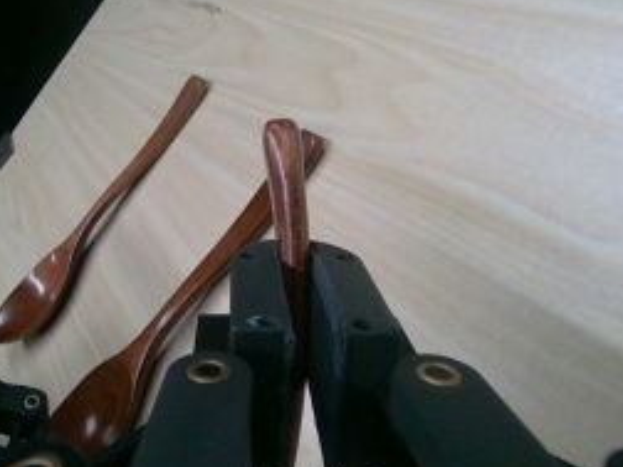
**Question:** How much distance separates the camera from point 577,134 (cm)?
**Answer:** ~16.0 cm

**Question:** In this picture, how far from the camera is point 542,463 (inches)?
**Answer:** ~2.2 in

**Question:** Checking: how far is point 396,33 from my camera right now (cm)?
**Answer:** ~22.0 cm

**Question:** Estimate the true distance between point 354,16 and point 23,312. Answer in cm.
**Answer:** ~22.3 cm

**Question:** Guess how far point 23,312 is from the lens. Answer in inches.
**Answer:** ~10.7 in

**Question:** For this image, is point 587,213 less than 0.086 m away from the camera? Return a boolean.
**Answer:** False

